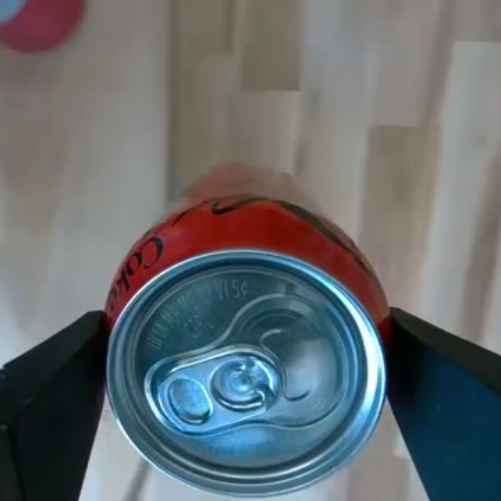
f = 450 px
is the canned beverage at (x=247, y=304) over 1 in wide yep
